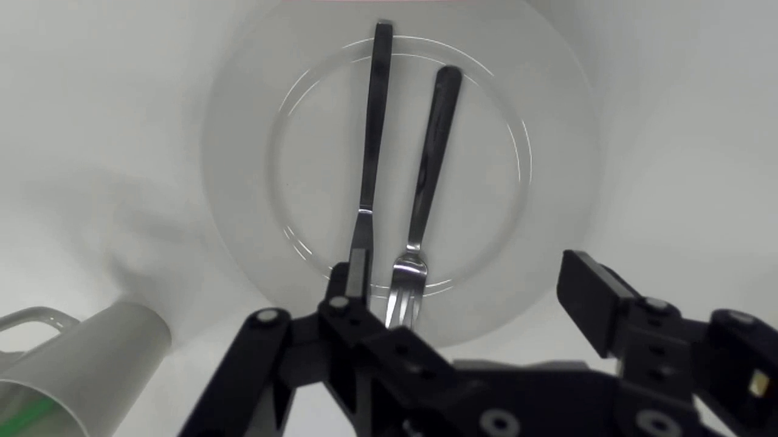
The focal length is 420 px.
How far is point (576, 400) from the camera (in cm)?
8.0
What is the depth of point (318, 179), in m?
0.292
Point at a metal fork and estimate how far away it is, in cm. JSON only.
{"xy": [409, 271], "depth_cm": 30.1}
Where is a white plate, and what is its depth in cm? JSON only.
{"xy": [284, 119], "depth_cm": 27.7}
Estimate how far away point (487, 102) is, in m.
0.263
